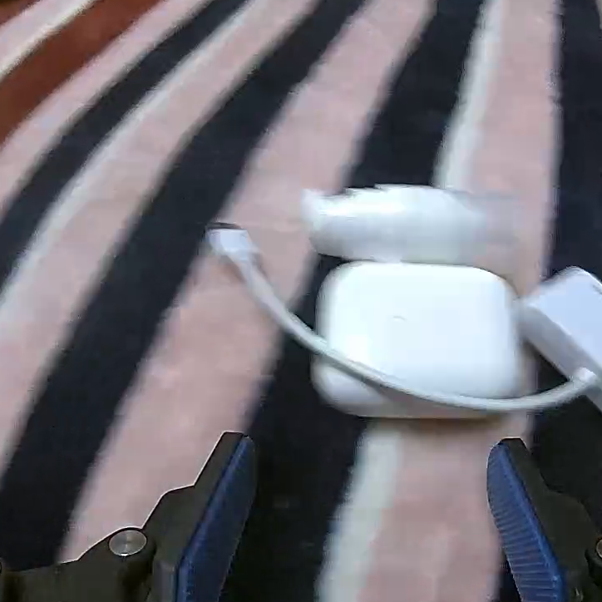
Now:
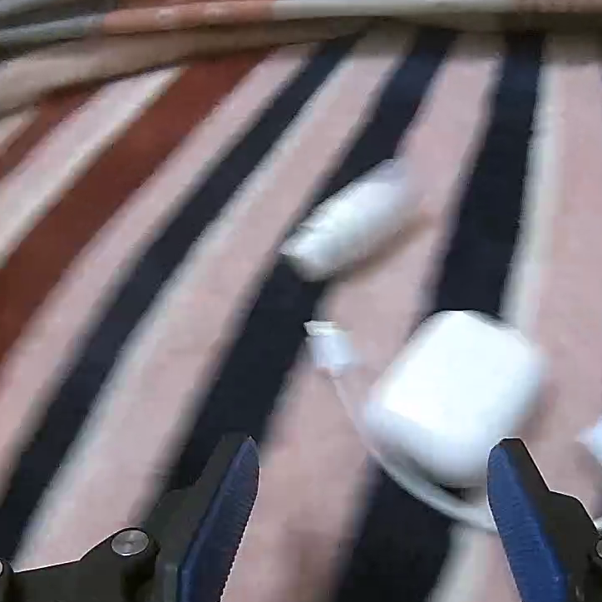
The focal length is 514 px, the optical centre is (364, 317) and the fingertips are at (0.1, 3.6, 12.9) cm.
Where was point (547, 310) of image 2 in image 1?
[482, 168]
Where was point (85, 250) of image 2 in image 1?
[20, 126]
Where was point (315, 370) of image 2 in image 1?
[241, 217]
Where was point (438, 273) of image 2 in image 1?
[371, 132]
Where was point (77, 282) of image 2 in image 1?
[9, 153]
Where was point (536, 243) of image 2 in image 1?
[474, 113]
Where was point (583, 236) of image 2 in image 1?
[521, 112]
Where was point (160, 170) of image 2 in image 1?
[102, 54]
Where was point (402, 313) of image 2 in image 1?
[332, 165]
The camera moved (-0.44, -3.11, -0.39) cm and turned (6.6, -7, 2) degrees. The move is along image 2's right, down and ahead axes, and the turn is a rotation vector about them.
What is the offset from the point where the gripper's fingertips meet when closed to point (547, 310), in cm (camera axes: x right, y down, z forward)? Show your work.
Same point in image 1: (482, 168)
Lens distortion: too large to triangulate
Depth by eye ≈ 17.5 cm
Right of the camera ≈ 6.5 cm
Down from the camera ≈ -0.3 cm
Offset = (right, down, depth) - fingertips = (6.5, -0.3, 17.5) - (0.1, 3.6, 12.9) = (6.4, -3.9, 4.6) cm
Between the fingers? no
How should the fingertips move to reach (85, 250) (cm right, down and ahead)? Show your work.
Same point in image 1: (20, 126)
Lens distortion: too large to triangulate
Depth by eye ≈ 23.2 cm
Right of the camera ≈ -14.2 cm
Down from the camera ≈ -3.4 cm
Offset = (right, down, depth) - fingertips = (-14.2, -3.4, 23.2) - (0.1, 3.6, 12.9) = (-14.3, -7.0, 10.3) cm
Between the fingers? no
